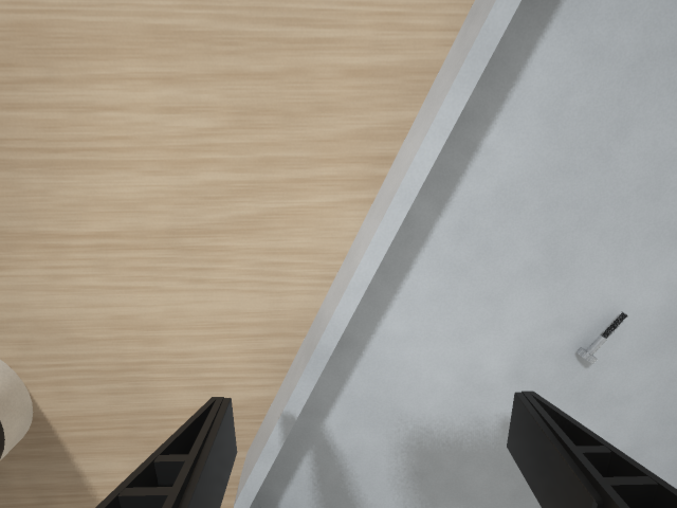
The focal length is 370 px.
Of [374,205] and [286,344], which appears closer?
[374,205]

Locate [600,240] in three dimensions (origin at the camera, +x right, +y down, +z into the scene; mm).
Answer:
(101, -5, 142)

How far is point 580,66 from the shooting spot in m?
0.122

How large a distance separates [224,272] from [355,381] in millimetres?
72

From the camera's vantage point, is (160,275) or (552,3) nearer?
(552,3)

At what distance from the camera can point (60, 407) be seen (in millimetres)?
160

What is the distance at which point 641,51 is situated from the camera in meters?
0.121

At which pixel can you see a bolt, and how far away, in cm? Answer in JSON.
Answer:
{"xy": [601, 340], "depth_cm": 15.1}

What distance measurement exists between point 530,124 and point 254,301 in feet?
0.393

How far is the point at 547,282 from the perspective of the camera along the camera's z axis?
0.480ft

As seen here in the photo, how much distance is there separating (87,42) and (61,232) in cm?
6.6

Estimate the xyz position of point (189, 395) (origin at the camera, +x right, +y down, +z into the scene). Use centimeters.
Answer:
(-6.5, 6.1, 16.0)

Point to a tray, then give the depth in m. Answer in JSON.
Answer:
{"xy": [498, 272], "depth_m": 0.144}

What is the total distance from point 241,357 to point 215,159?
81 millimetres

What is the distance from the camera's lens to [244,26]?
0.384 ft

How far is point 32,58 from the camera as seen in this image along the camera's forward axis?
0.117 metres

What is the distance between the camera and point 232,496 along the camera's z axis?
180 mm

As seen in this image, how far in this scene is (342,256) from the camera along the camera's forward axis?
0.143 metres
